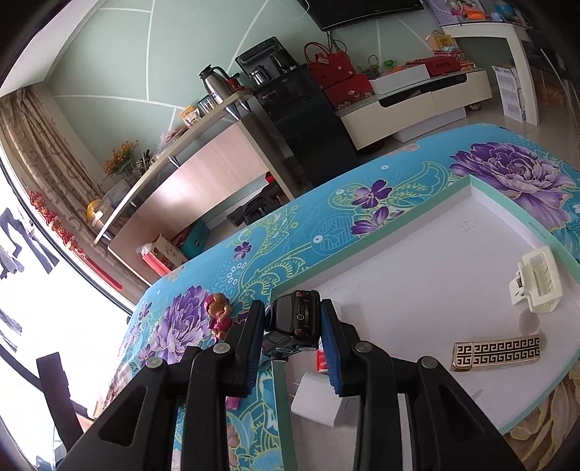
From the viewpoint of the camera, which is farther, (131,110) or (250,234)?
(131,110)

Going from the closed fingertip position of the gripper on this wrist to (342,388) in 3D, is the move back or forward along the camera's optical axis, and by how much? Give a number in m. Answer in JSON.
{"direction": "back", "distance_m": 0.066}

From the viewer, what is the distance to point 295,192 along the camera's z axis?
1.171 m

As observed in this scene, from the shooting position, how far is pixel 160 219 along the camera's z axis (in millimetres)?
1568

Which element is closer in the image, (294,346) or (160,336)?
(294,346)

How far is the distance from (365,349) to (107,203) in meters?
1.714

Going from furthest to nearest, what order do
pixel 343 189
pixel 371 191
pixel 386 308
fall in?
1. pixel 343 189
2. pixel 371 191
3. pixel 386 308

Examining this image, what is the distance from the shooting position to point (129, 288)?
1336 mm

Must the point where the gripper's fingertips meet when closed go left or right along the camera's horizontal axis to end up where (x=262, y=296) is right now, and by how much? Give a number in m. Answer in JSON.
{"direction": "left", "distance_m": 0.038}

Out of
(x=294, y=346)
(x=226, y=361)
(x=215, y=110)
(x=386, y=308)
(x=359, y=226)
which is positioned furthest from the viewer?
(x=215, y=110)

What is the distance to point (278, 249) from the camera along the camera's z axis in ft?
1.166

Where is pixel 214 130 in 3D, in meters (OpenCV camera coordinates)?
(-0.536, -0.854, 1.371)

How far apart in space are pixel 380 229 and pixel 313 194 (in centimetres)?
20.2

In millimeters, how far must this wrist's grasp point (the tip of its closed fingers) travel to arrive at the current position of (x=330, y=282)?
135

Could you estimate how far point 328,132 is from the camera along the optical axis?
109.2 cm

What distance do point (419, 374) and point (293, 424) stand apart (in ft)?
0.497

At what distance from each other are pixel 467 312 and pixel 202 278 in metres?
0.444

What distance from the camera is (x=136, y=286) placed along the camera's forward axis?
1387 mm

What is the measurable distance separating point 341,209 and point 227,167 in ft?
4.058

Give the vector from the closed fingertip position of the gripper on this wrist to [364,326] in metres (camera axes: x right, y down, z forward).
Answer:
(0.071, 0.037, 0.065)

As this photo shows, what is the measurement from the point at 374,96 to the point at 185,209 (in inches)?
60.16

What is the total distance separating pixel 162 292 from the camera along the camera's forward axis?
1.677 ft

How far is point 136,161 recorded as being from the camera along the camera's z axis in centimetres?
141.0

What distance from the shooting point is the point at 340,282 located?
248mm

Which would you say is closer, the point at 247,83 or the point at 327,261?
the point at 327,261

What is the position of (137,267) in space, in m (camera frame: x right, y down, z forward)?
(-1.091, 0.129, 1.335)

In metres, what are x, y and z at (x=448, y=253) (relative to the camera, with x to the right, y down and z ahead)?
(0.165, 0.004, 0.187)
